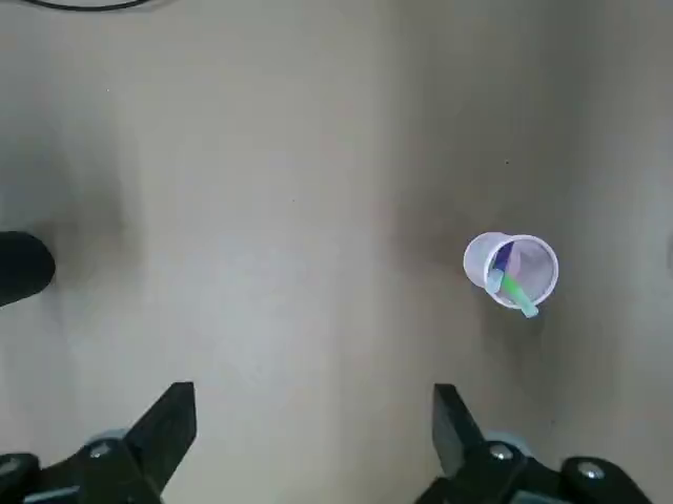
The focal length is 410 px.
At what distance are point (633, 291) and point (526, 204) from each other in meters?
0.208

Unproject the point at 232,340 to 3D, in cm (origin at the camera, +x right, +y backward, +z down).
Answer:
(-15.5, -59.8, 12.2)

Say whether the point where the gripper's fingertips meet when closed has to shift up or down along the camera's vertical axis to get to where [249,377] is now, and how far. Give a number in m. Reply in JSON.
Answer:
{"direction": "down", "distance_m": 0.128}

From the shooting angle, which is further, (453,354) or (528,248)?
(453,354)

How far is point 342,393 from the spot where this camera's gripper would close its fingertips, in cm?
48.0

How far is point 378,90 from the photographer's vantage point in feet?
1.789

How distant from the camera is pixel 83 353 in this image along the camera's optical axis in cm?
60.1

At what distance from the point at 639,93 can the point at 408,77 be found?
314 millimetres

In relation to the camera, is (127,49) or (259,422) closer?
(127,49)

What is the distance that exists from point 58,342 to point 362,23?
626 mm

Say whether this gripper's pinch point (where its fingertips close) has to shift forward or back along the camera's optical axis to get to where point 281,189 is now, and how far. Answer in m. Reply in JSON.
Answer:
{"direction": "forward", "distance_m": 0.409}

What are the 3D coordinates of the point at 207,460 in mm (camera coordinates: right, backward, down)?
(-202, -627, 314)

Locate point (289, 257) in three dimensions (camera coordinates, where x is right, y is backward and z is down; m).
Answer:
(-0.069, -0.580, 0.000)

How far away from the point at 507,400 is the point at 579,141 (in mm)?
389

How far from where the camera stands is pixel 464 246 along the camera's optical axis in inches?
22.76

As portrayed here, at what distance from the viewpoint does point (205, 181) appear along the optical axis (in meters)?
0.563

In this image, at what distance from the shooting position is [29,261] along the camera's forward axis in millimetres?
531

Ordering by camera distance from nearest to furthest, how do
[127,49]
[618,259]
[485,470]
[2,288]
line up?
[485,470]
[2,288]
[127,49]
[618,259]

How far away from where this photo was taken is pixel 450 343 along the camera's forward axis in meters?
0.600

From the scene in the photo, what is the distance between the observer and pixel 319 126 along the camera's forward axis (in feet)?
1.811

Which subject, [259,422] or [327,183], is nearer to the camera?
[327,183]

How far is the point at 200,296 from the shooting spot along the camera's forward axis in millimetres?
588

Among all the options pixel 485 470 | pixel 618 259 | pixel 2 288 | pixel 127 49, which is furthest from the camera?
pixel 618 259

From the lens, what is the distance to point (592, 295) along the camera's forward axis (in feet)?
1.933

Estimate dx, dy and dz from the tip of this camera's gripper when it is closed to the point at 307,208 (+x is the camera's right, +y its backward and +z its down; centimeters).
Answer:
(-3.4, -41.3, -12.0)

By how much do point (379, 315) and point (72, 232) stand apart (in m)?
0.453

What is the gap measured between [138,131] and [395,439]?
0.582 m
